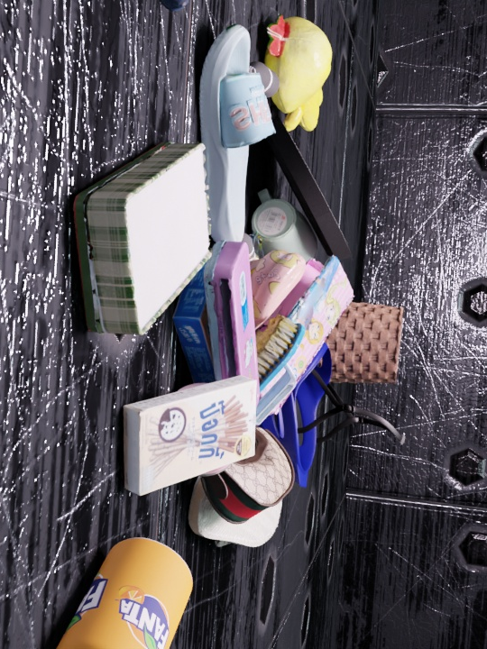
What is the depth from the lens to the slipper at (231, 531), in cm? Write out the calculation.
Edges: (189, 507), (275, 531)
Real span across the view ≈ 11.7 cm
Span in pixels = √((275 - 189)² + (531 - 507)²) = 89 px
Focal length ≈ 830 px
Depth = focal length · real span / span in pixels = 830 · 11.7 / 89 = 109.1 cm
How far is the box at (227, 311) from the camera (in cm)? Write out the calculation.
Edges: (224, 241), (236, 376)
Real span across the view ≈ 14.3 cm
Span in pixels = √((236 - 224)² + (376 - 241)²) = 136 px
Depth = focal length · real span / span in pixels = 830 · 14.3 / 136 = 87.3 cm
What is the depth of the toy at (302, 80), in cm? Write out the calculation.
Edges: (301, 16), (290, 131)
Real span across the view ≈ 16.5 cm
Span in pixels = √((301 - 290)² + (131 - 16)²) = 116 px
Depth = focal length · real span / span in pixels = 830 · 16.5 / 116 = 118.1 cm
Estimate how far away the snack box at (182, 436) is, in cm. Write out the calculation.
Edges: (123, 452), (256, 410)
Real span across the view ≈ 13.2 cm
Span in pixels = √((256 - 123)² + (452 - 410)²) = 139 px
Depth = focal length · real span / span in pixels = 830 · 13.2 / 139 = 78.8 cm
